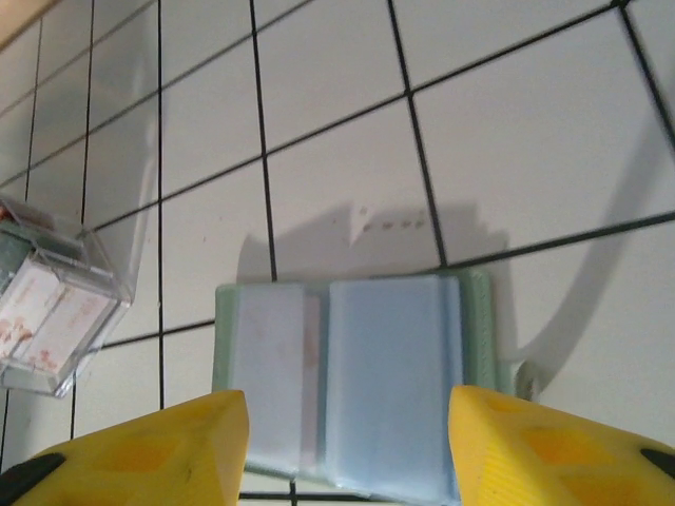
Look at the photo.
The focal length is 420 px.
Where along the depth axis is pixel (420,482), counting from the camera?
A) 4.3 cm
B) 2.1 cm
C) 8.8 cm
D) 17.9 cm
D
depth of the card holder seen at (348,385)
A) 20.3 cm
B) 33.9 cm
A
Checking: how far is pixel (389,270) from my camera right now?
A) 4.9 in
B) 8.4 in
B
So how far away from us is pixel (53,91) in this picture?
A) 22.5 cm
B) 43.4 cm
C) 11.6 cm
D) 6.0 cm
B
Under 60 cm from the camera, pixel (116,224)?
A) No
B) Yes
B
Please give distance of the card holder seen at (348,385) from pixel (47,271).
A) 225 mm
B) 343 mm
A
